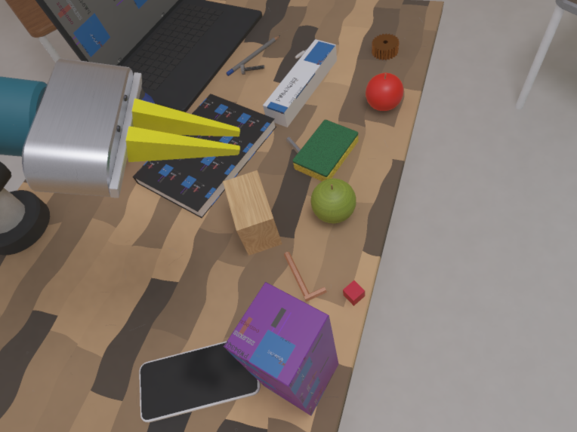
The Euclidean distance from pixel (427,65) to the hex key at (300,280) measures 0.488 meters.
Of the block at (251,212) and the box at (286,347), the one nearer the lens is the box.
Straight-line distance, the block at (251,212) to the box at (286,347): 0.259 meters.
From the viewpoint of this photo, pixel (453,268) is 1.403 meters away.
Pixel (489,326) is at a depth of 1.293 meters.
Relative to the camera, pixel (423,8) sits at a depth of 0.906 meters.
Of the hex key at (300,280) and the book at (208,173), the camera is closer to the hex key.
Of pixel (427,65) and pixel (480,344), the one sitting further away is pixel (480,344).
